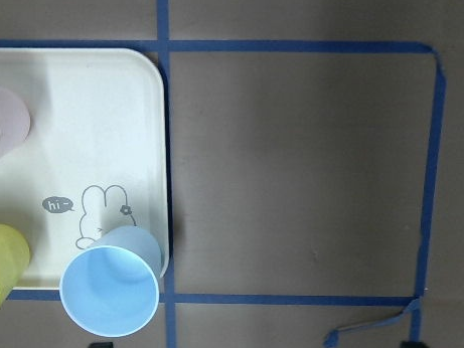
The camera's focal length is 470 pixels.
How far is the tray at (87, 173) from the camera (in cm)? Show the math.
True size ≈ 22.3 cm
Edge pixels: (34, 48), (34, 288)
Size in pixels = 288 - 48 = 240 px
Distance = focal length · true size / size in pixels = 470 · 22.3 / 240 = 43.7 cm
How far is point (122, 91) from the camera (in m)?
0.406
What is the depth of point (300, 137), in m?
0.416
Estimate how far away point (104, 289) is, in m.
0.413
